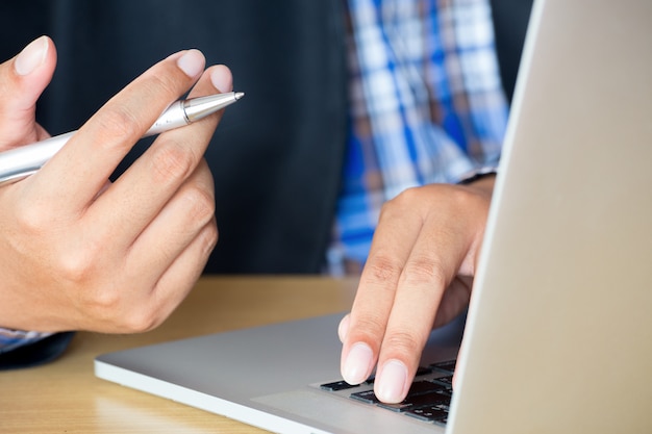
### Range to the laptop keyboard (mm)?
470 millimeters

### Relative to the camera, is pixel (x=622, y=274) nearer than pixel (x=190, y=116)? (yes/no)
yes

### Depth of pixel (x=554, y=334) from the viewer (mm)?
377 millimeters

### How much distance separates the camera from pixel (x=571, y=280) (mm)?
375 millimeters

